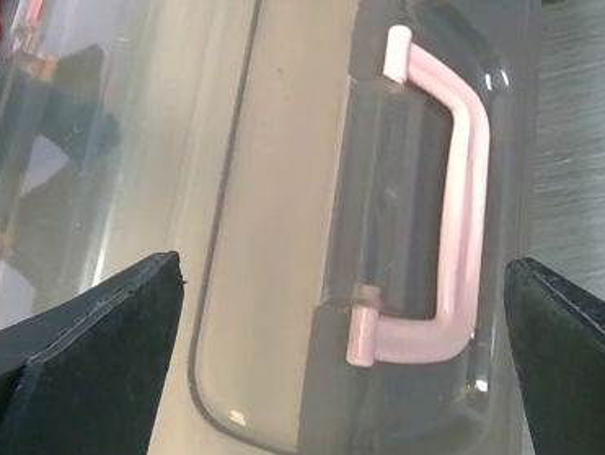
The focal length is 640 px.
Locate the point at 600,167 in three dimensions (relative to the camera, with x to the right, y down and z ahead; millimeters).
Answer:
(210, -42, 434)

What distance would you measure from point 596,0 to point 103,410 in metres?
0.48

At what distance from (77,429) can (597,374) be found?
77 mm

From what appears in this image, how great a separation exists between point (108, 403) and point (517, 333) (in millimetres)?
83

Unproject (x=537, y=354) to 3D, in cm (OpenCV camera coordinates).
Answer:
(4.5, 2.4, 12.1)

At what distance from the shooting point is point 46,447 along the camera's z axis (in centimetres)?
8.9

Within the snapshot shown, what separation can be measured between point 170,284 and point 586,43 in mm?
426

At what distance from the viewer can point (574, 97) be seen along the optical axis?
1.489 feet

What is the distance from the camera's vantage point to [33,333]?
0.10 metres

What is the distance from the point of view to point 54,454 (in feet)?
0.30

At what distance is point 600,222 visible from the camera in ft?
1.40

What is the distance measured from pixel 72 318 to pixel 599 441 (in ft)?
0.27

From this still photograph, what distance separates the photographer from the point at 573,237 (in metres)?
0.43

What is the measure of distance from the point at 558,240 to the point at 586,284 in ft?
0.12

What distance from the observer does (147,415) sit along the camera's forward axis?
0.430 feet

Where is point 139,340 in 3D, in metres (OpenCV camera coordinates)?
(-0.031, 0.021, 0.125)

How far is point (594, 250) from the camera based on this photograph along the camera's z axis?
42.3 centimetres

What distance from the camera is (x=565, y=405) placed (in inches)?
4.20
